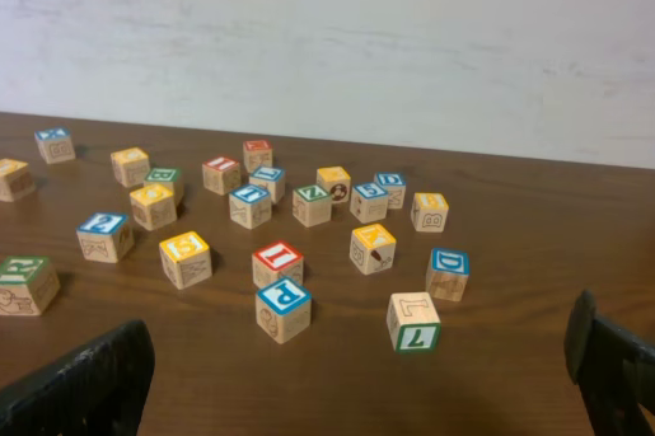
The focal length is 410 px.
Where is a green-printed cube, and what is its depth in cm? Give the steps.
Position in the image: (22, 285)
Edges: (20, 257), (20, 315)
Size in the image = 315 - 257 = 58 px
True size: about 4.2 cm
Depth = focal length * true size / size in the image = 410 * 4.2 / 58 = 29.7 cm
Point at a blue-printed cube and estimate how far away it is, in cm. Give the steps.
Position in the image: (449, 266)
Edges: (443, 297), (452, 250)
Size in the image = sqrt((452 - 443)^2 + (297 - 250)^2) = 48 px
True size: about 4.1 cm
Depth = focal length * true size / size in the image = 410 * 4.1 / 48 = 35.0 cm
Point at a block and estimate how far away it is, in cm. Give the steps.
Position in the image: (412, 319)
Edges: (413, 292), (413, 351)
Size in the image = 351 - 292 = 59 px
True size: about 4.2 cm
Depth = focal length * true size / size in the image = 410 * 4.2 / 59 = 29.2 cm
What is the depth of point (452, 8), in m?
0.536
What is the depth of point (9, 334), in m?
0.280
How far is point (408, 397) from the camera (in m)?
0.271
